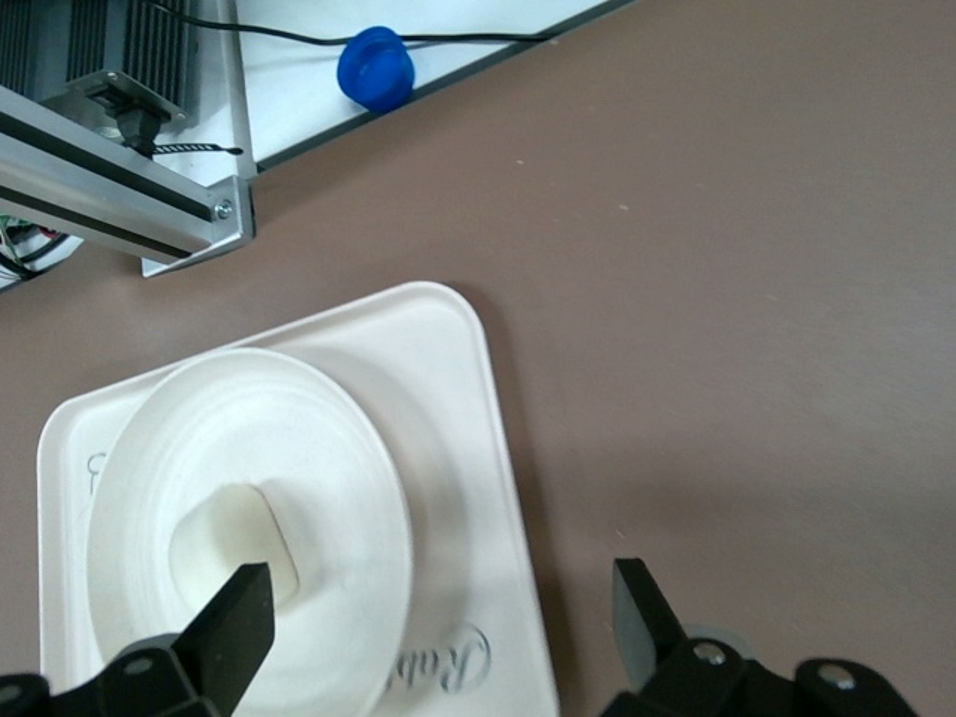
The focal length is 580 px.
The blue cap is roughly 4 centimetres across.
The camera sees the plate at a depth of 29 centimetres.
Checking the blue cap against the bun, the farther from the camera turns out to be the blue cap.
